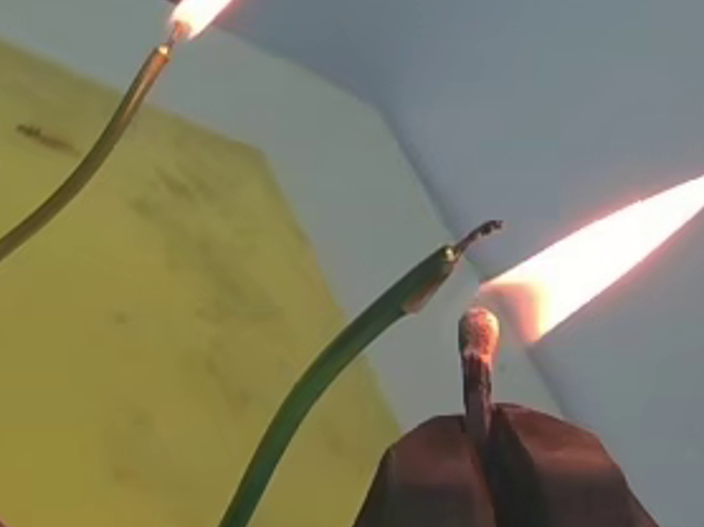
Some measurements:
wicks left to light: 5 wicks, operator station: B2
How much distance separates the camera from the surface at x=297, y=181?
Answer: It's about 635 mm away.
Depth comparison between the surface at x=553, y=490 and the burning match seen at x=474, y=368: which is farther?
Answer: I think the burning match seen at x=474, y=368.
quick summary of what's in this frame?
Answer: A lit match is held in dark gripper jaws near the blackened wick of a thin green taper, with another taper already burning at the upper left and a yellow surface behind.
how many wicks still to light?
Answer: 5 wicks
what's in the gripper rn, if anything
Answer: a lit match
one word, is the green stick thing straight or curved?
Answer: Curved
